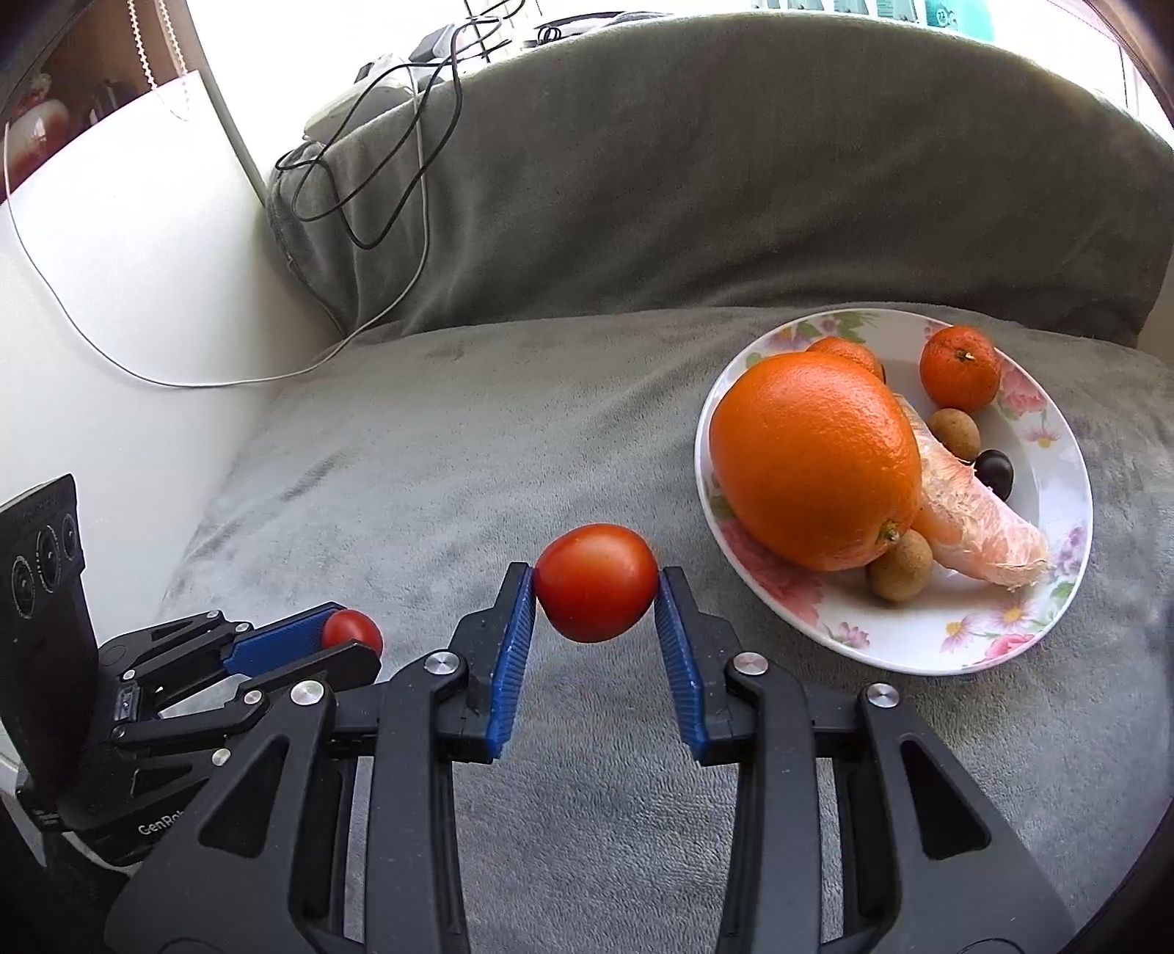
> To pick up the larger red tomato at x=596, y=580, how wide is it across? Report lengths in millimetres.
About 31 mm
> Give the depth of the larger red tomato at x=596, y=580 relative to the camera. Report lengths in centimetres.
About 10.6 cm
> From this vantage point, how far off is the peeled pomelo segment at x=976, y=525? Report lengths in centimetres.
About 10.8 cm
